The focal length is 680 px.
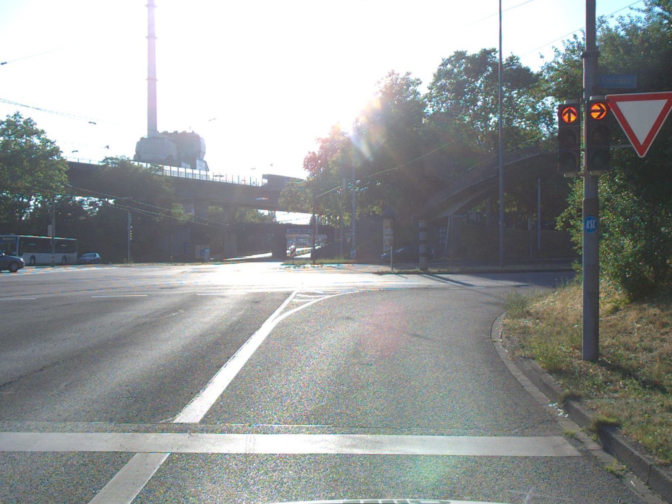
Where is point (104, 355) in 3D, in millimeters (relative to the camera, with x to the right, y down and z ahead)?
(-3237, 1375, 9620)

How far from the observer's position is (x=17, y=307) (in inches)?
656

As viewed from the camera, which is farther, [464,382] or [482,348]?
[482,348]

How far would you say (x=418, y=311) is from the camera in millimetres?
15708

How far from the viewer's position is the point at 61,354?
9.59m

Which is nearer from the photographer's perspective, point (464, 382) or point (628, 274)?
point (464, 382)

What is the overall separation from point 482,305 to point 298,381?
10292mm

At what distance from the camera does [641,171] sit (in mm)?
10609

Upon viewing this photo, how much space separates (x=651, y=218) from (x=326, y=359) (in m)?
6.26

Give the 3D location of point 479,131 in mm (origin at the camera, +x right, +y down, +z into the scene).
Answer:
(15848, -12636, 74060)

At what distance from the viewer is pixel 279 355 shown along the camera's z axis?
9412 millimetres

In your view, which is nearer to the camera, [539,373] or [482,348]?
[539,373]

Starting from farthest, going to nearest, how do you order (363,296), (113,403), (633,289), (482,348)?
(363,296)
(633,289)
(482,348)
(113,403)

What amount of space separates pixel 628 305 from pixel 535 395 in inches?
217

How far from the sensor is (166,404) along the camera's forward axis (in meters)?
6.64

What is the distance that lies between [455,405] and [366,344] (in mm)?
4008

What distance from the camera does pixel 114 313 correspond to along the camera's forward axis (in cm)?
1536

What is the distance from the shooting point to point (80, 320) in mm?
13771

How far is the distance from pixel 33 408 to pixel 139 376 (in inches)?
64.5

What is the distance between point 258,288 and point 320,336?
1205 centimetres

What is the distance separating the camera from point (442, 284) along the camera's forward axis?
82.8 ft

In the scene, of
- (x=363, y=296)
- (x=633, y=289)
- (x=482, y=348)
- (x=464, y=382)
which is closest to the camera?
(x=464, y=382)

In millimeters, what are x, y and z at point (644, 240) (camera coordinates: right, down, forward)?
(5019, -178, 10870)
